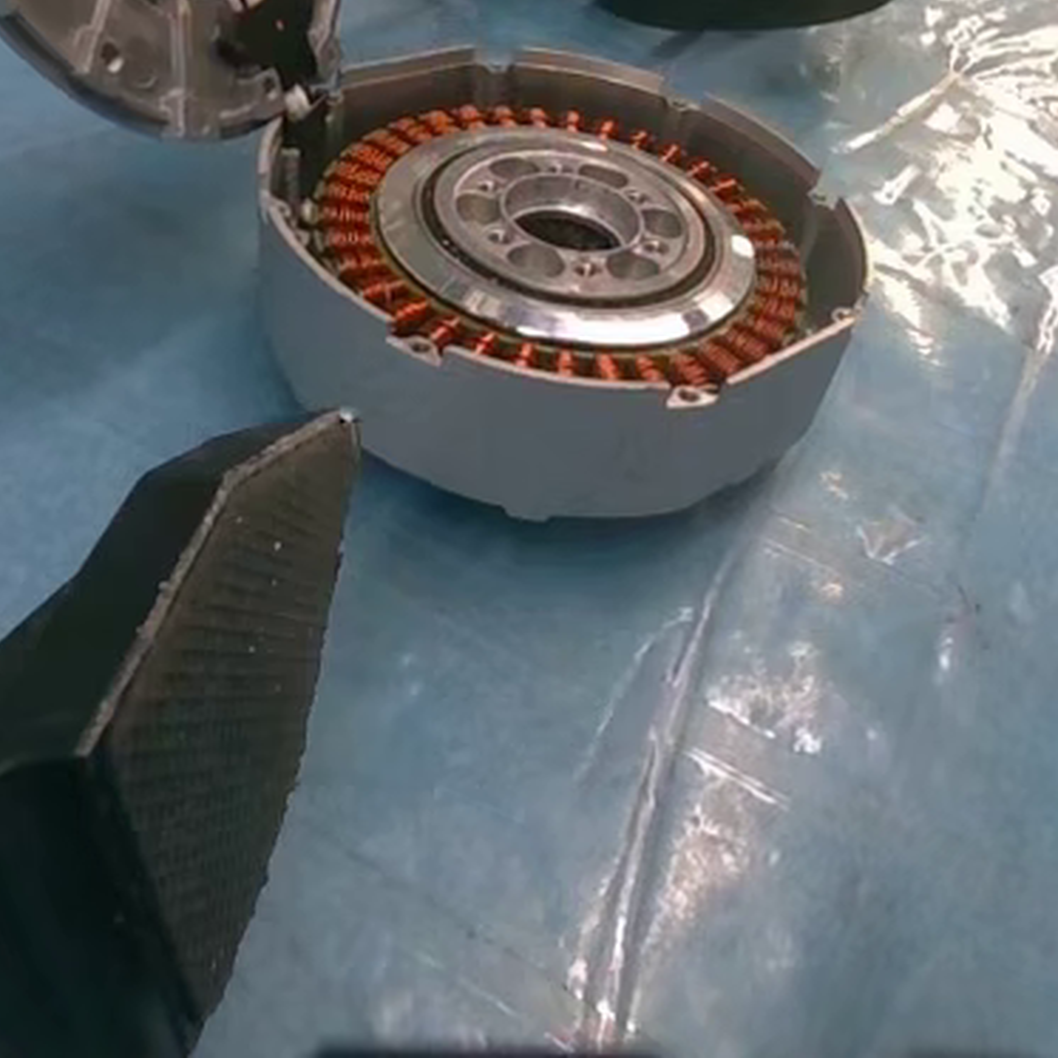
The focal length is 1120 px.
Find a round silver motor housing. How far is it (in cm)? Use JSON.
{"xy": [540, 446], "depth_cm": 14.2}
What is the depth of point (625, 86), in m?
0.20
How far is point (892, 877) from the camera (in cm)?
13.9
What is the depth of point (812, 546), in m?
0.18
